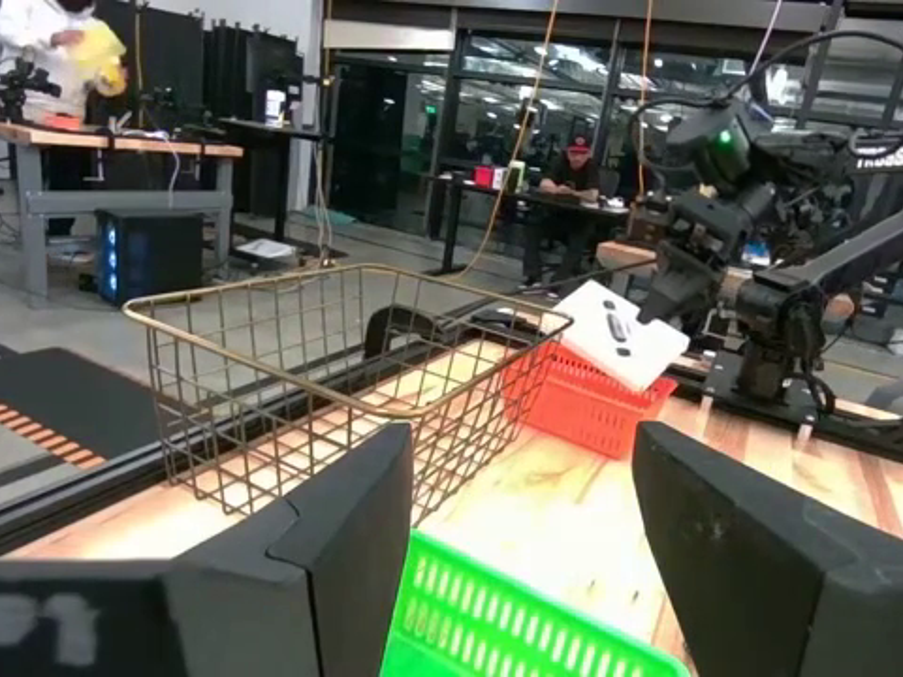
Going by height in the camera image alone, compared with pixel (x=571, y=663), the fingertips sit higher.
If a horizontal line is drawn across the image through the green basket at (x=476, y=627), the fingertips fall above it.
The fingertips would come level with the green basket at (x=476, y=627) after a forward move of 0.131 metres.
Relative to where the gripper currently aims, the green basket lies 0.009 metres to the left and 0.172 metres down.
